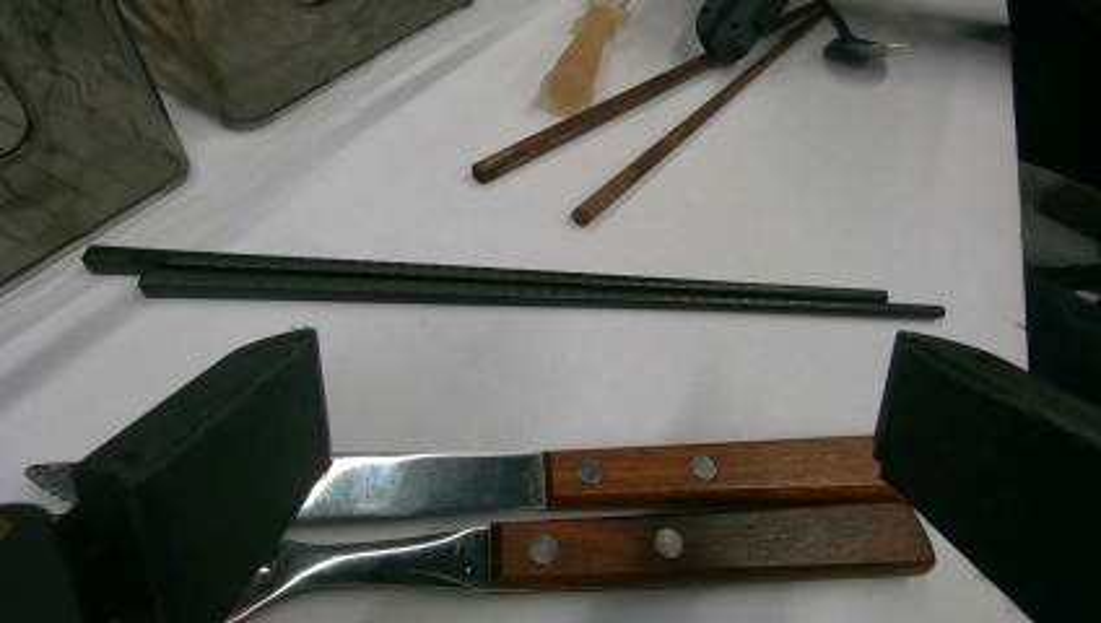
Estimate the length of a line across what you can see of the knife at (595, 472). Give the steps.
Real span ≈ 1.2 cm
Endpoints: (595, 451), (597, 508)
Span in the image = √((597 - 595)² + (508 - 451)²) = 57 px
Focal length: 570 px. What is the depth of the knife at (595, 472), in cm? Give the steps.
Depth = focal length × real span / span in the image = 570 × 1.2 / 57 = 12.0 cm
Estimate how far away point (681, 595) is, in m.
0.121
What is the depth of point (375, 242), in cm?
17.4
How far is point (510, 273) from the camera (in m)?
0.169
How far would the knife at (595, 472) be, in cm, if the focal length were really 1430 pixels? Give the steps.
Depth = focal length × real span / span in the image = 1430 × 1.2 / 57 = 30.1 cm
